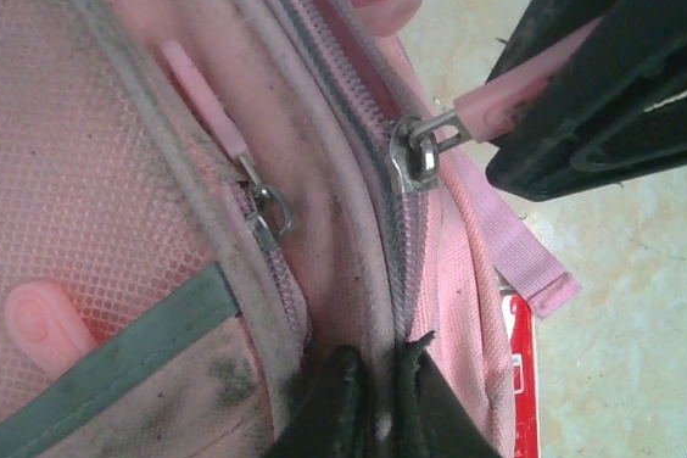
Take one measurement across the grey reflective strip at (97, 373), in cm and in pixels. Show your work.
True span ≈ 1.1 cm
Endpoints: (85, 357), (116, 400)
Span in the image = √((116 − 85)² + (400 − 357)²) = 53 px
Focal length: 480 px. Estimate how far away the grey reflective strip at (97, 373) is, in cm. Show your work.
Distance from the camera = focal length × true span / span in the image = 480 × 1.1 / 53 = 10.0 cm
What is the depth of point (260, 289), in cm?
9.5
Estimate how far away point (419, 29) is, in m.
0.235
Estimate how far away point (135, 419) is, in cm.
9.7
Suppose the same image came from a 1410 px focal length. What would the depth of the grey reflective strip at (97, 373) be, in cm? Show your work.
Distance from the camera = focal length × true span / span in the image = 1410 × 1.1 / 53 = 29.3 cm
